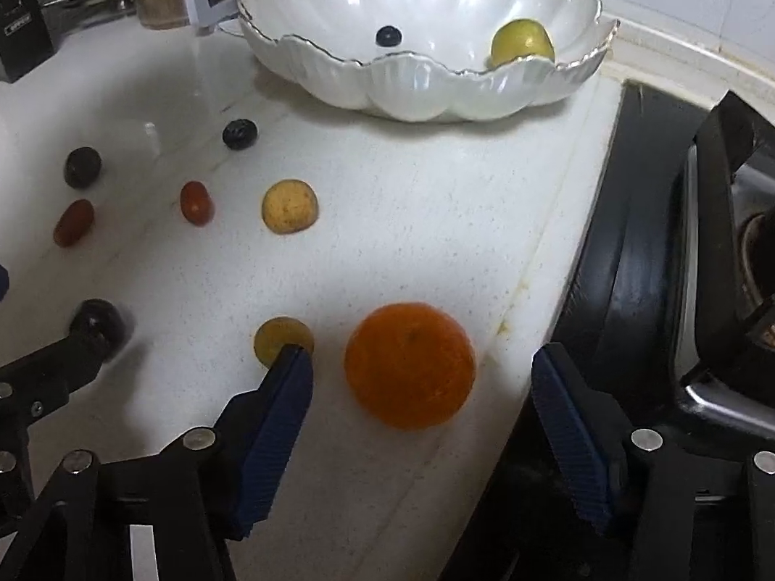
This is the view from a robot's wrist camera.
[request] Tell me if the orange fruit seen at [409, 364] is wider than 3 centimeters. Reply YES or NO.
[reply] YES.
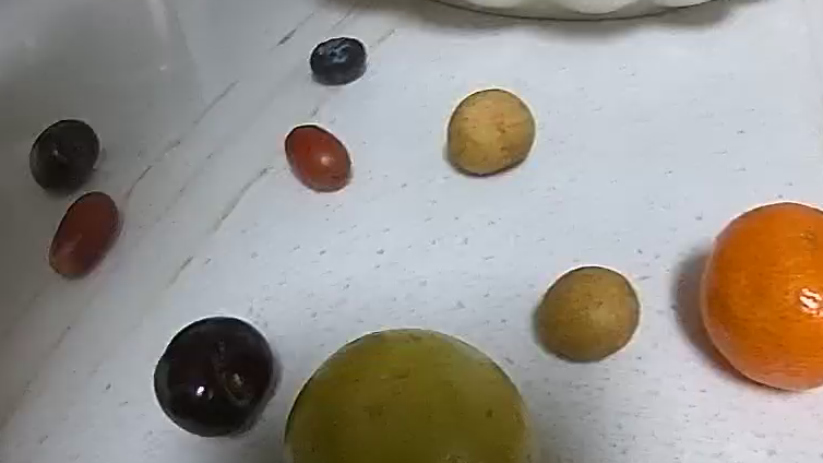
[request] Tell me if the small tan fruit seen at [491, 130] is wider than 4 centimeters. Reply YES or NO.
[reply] NO.
